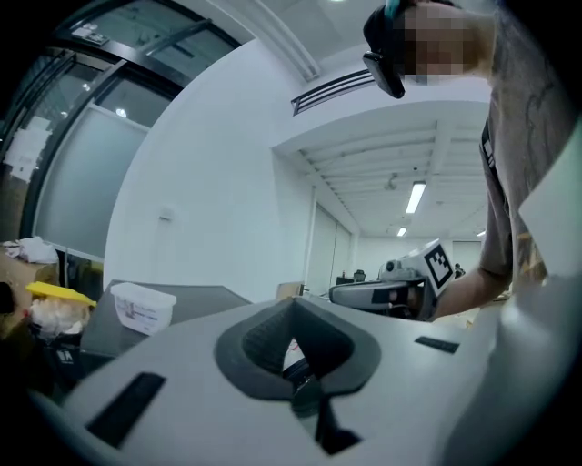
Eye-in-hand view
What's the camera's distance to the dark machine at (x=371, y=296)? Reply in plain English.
0.5 feet or so.
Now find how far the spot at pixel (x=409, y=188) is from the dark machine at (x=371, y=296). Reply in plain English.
Around 10.0 feet, point to point.
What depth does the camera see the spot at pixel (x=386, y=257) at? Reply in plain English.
I'd estimate 15.1 feet.
